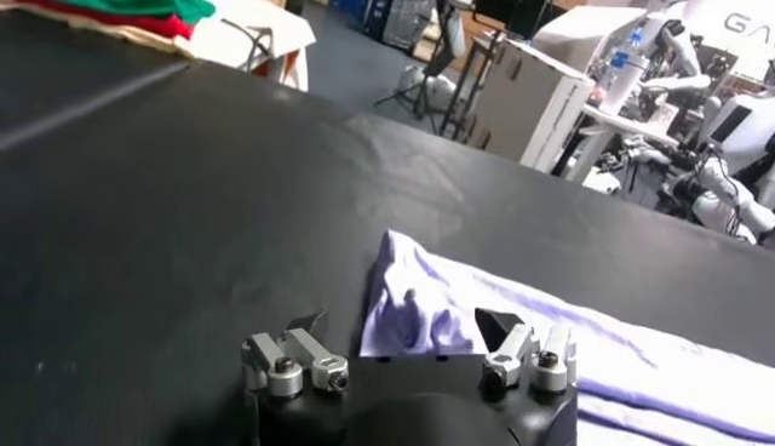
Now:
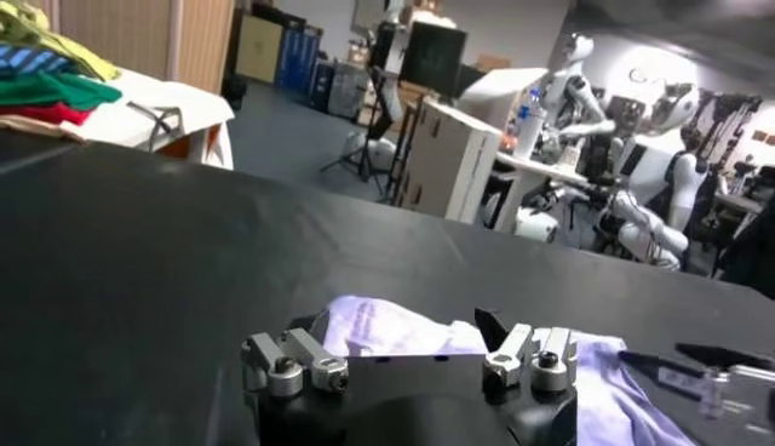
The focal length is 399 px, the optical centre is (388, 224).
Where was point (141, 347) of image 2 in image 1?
[314, 292]
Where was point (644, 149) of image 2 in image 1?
[748, 112]
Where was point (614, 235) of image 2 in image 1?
[688, 204]
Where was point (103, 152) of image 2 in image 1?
[215, 71]
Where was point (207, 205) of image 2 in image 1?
[328, 140]
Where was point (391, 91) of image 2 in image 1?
[457, 23]
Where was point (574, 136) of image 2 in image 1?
[658, 90]
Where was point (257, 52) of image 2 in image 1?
out of view
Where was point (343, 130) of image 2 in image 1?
[399, 62]
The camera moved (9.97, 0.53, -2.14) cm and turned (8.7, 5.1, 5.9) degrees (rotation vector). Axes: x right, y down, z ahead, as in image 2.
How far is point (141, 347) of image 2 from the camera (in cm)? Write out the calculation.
Same point in image 1: (314, 292)
Lens distortion: small
With the camera's turn undone = (314, 292) rotated by (-8.7, -5.1, -5.9) degrees = (284, 368)
Shift in x = 284 − 141 = 143 px
Pixels from centre = 284 − 388 = -104 px
Depth = (focal length × move right − pixels from centre × move ahead) ÷ shift = (399 × 9.97 − (-104) × (-2.14)) ÷ 143 = (3978.03 − 222.56) ÷ 143 = 3755.47 ÷ 143 = 26.3 cm
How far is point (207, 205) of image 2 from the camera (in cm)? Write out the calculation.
Same point in image 1: (328, 140)
Lens distortion: small
With the camera's turn undone = (328, 140) rotated by (-8.7, -5.1, -5.9) degrees = (287, 209)
Shift in x = 287 − 207 = 80 px
Pixels from centre = 287 − 388 = -101 px
Depth = (focal length × move right − pixels from centre × move ahead) ÷ shift = (399 × 9.97 − (-101) × (-2.14)) ÷ 80 = (3978.03 − 216.14) ÷ 80 = 3761.89 ÷ 80 = 47.0 cm
